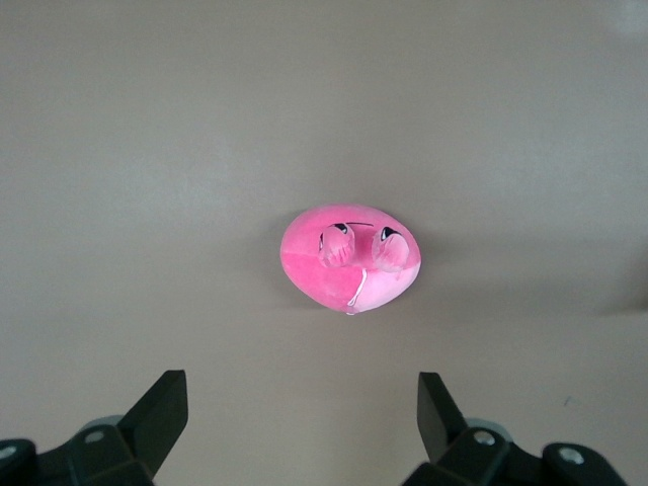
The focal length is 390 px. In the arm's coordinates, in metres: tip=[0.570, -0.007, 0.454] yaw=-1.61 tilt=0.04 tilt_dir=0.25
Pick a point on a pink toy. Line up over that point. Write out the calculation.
Pink toy: at (375, 270)
Where the gripper would land: (322, 283)
Offset right in the image ≈ 0.064 m
Offset up in the image ≈ 0.015 m
Image right, in the arm's axes = (cos(yaw), sin(yaw)) = (cos(-1.61), sin(-1.61)) = (-0.039, -0.999)
Image up, in the arm's axes = (-sin(yaw), cos(yaw)) = (0.999, -0.039)
Move = offset right × image right + offset up × image up = 0.064 × (-0.039, -0.999) + 0.015 × (0.999, -0.039) = (0.012, -0.065) m
Goal = tip + move = (0.570, -0.007) + (0.012, -0.065) = (0.582, -0.072) m
Length of the move = √(0.012² + (-0.065)²) = 0.066 m
Lined up before the move (within 0.02 m)? 0.066 ≥ 0.02, so no
